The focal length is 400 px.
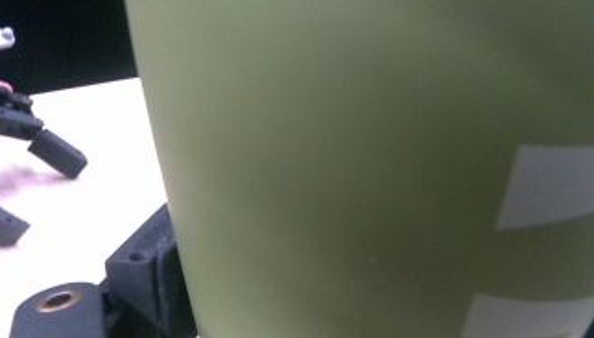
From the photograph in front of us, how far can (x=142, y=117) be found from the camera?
0.452 m

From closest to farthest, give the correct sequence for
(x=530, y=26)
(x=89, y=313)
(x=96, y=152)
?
(x=530, y=26), (x=89, y=313), (x=96, y=152)

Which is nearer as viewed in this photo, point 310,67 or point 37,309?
point 310,67

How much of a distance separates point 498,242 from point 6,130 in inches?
14.21

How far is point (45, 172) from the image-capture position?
35.3 cm

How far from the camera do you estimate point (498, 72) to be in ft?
0.107

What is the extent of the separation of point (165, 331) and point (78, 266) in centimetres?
22.8

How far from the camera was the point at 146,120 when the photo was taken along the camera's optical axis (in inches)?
17.48

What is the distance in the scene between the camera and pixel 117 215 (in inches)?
12.15

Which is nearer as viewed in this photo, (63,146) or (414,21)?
(414,21)

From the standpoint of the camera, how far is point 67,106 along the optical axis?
46.6cm

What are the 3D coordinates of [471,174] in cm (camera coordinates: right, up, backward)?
(1.7, -0.1, -3.7)

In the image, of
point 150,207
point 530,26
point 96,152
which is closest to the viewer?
point 530,26

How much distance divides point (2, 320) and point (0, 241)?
0.058m

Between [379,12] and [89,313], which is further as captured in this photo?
[89,313]

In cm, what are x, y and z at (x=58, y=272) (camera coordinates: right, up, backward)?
(-14.8, -6.4, -25.8)

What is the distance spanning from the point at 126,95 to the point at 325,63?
0.516 m

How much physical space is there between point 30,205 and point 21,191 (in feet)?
0.077

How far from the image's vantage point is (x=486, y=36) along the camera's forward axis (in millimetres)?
32

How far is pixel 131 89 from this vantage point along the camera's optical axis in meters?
0.517

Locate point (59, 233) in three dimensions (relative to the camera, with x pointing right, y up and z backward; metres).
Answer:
(-0.164, -0.045, -0.289)

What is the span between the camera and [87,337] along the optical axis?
57 mm
